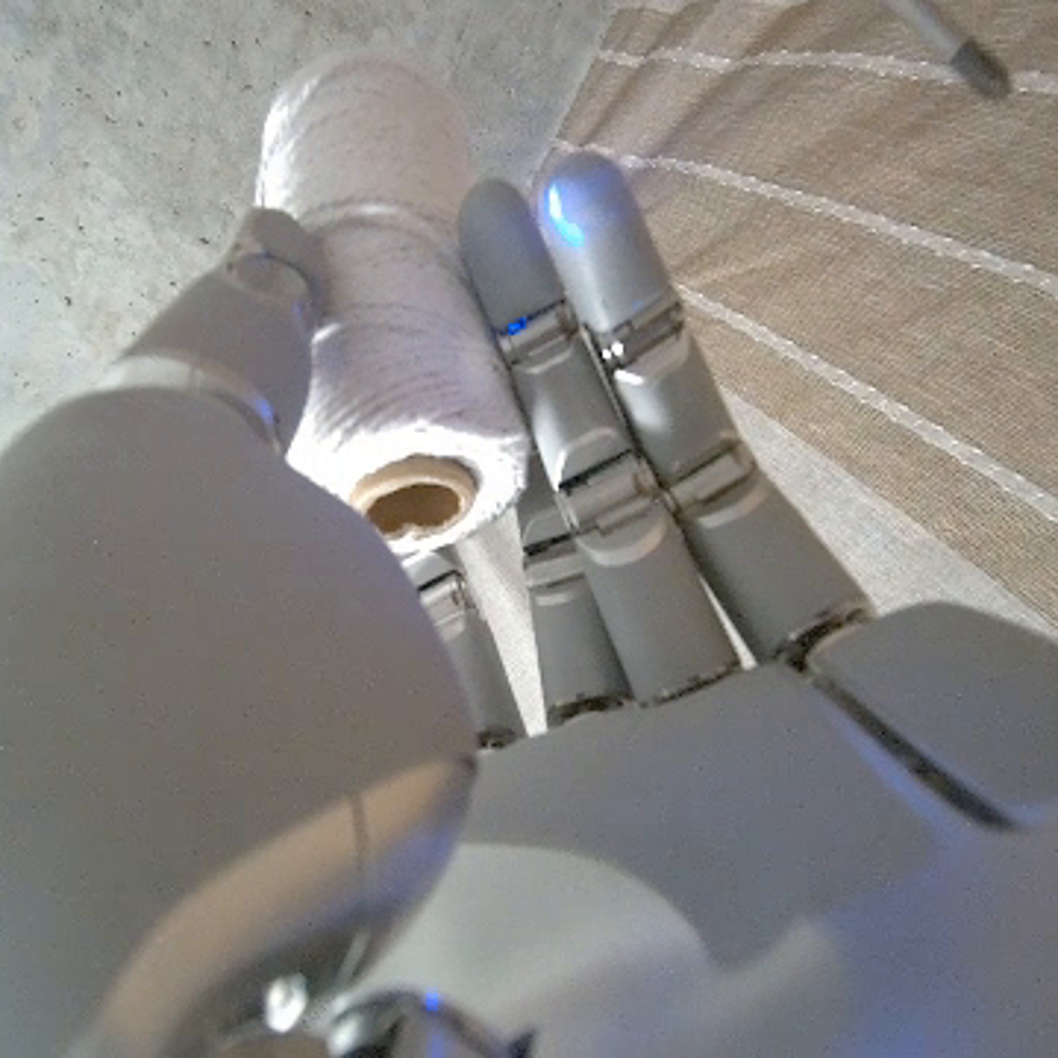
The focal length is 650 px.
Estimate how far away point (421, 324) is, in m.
0.116
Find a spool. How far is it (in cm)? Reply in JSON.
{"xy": [392, 324], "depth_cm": 11.5}
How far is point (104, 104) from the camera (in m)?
0.752
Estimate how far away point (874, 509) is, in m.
0.507
